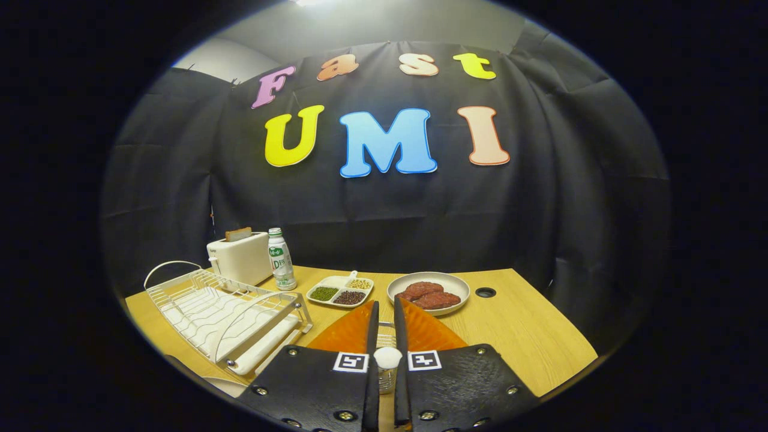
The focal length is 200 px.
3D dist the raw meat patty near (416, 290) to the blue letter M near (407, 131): 0.590 m
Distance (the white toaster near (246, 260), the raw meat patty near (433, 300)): 0.505 m
